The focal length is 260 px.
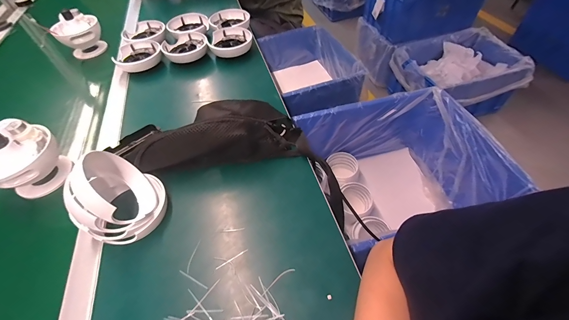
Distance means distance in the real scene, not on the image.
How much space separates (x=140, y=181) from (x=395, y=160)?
0.863m

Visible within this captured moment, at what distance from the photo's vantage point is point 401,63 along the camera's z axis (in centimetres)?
147.9

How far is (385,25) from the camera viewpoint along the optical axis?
158.7 cm

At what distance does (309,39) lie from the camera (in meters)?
1.199

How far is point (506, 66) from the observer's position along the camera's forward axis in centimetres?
143.4

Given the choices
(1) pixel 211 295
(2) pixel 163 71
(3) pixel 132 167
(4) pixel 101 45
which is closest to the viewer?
(1) pixel 211 295

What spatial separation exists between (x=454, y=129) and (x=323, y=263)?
63.6 centimetres

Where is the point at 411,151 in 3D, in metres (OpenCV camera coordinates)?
(0.493, -0.033, 1.025)

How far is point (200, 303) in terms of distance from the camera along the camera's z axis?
13.38 inches

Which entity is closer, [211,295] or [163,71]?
[211,295]

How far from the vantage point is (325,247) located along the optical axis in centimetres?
37.8

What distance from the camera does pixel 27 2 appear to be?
1.105 m

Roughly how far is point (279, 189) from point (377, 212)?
567 mm

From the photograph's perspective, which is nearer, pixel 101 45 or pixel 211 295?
pixel 211 295

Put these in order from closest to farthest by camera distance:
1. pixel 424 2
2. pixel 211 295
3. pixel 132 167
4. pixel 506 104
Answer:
pixel 211 295
pixel 132 167
pixel 424 2
pixel 506 104

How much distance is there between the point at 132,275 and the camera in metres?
0.367

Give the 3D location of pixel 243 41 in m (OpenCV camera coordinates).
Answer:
(-0.113, -0.326, 0.724)

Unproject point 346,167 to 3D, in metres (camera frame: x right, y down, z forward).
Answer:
(0.225, 0.027, 0.959)

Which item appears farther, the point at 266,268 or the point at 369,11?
the point at 369,11

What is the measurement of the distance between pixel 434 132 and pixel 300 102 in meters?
0.470

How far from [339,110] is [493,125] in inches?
53.06

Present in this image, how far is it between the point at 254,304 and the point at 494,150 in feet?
2.290

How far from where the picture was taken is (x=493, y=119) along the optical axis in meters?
1.592
